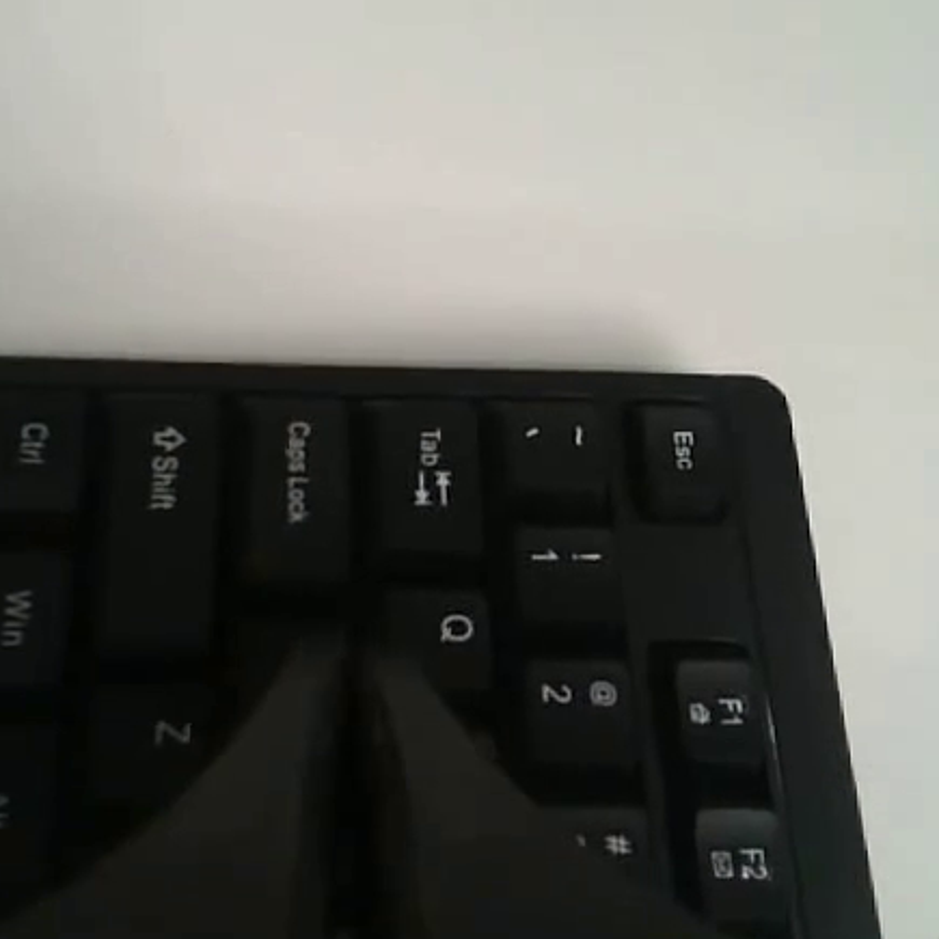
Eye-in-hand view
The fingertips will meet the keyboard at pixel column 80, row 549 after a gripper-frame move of 3.6 cm left, 1.3 cm up and 3.2 cm forward.
